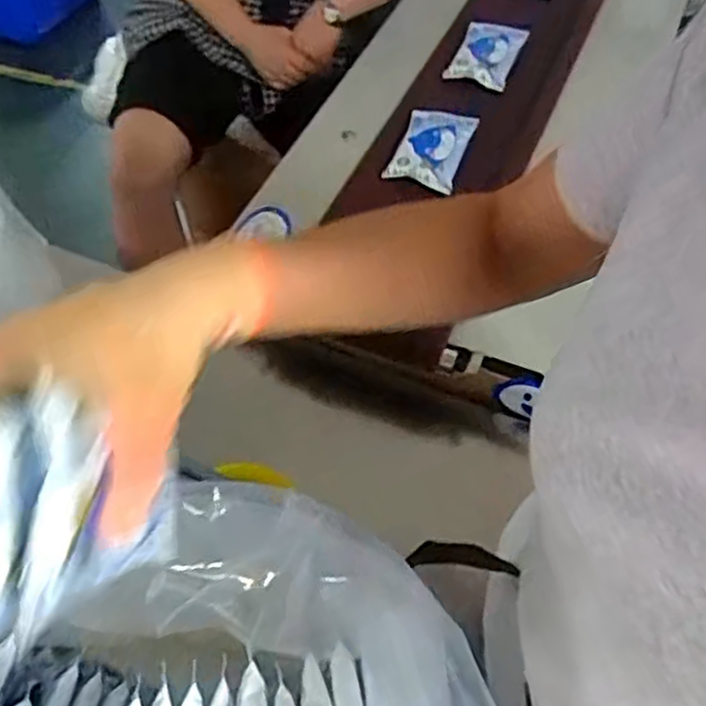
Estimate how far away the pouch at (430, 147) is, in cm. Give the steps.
Edge pixels: (381, 178), (478, 119)
Physical span: about 14.3 cm
Apparent span = sqrt((478 - 381)^2 + (178 - 119)^2) = 114 px
Focal length: about 720 px
Depth = focal length * physical span / apparent span = 720 * 14.3 / 114 = 90.3 cm
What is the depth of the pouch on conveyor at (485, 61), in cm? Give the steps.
Edge pixels: (442, 78), (529, 31)
Physical span: about 13.7 cm
Apparent span = sqrt((529 - 442)^2 + (78 - 31)^2) = 99 px
Depth = focal length * physical span / apparent span = 720 * 13.7 / 99 = 99.6 cm
